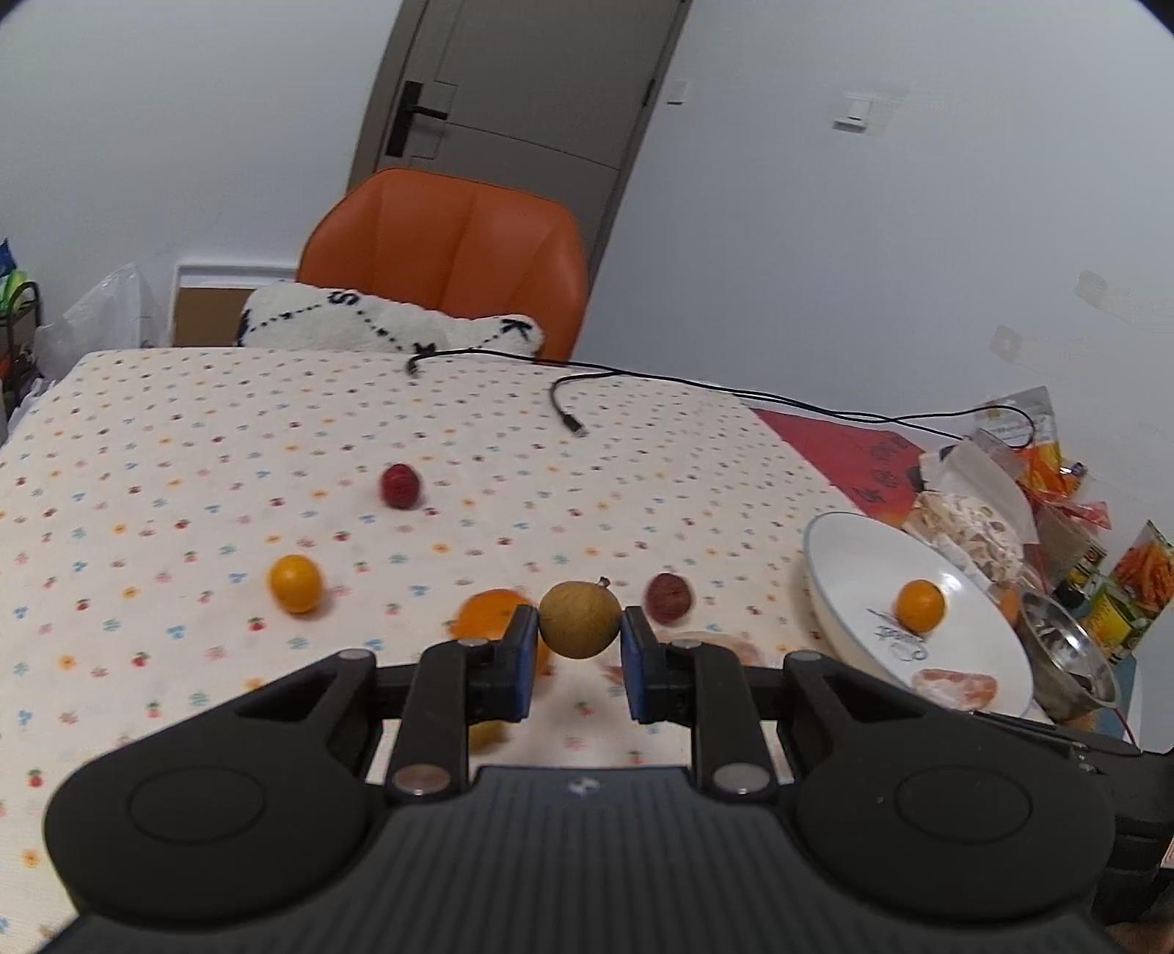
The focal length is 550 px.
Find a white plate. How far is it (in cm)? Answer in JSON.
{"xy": [862, 561], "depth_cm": 37.6}
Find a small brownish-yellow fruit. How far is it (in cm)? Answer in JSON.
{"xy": [577, 614], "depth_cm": 15.0}
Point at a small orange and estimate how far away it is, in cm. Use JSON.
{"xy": [919, 607], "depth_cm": 32.5}
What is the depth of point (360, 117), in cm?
118.9
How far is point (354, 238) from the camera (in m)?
0.76
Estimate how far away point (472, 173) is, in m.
1.44
